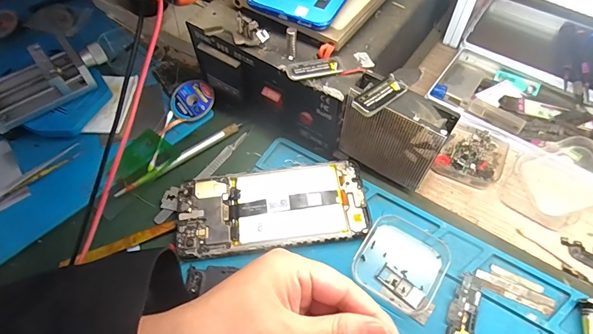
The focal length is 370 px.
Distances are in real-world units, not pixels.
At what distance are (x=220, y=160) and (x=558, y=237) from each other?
0.992 ft

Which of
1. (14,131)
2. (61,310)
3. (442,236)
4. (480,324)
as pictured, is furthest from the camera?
(14,131)

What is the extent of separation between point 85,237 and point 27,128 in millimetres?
152

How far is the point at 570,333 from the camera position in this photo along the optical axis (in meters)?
0.266

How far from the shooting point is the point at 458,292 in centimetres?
28.2

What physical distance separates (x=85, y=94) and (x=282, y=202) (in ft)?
0.743

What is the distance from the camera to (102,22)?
45.5 cm

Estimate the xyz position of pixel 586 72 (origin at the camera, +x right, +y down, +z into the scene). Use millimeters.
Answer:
(296, -96, 380)

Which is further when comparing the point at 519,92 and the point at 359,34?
the point at 519,92

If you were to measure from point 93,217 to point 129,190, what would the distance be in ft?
0.205

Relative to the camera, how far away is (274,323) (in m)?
0.195

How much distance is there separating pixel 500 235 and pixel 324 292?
0.605 ft

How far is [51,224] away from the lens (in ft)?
1.053

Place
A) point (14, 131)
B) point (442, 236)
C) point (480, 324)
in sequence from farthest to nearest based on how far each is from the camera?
point (14, 131) > point (442, 236) > point (480, 324)

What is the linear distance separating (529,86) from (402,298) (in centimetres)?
26.8

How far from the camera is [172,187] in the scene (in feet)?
1.107

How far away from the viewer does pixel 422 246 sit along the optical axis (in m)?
0.303

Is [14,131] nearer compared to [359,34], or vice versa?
[359,34]

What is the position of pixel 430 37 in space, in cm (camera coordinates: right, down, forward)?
(15.5, -15.0, 43.1)

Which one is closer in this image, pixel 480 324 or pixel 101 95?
pixel 480 324

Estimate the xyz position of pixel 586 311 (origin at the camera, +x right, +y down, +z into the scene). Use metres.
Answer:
(0.206, 0.102, 0.265)

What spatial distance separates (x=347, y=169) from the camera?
333mm

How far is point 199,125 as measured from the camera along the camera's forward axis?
1.221 feet
